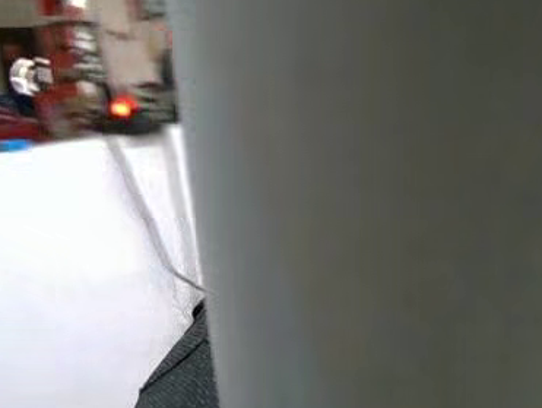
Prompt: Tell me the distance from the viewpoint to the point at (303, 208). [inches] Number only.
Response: 1.8

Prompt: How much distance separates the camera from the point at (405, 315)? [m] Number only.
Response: 0.046

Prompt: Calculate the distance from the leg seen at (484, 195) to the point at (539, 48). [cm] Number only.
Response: 1.1

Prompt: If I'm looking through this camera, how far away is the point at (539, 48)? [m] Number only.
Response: 0.037

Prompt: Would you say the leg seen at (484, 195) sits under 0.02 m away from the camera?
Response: Nope

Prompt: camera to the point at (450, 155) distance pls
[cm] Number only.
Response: 4.0

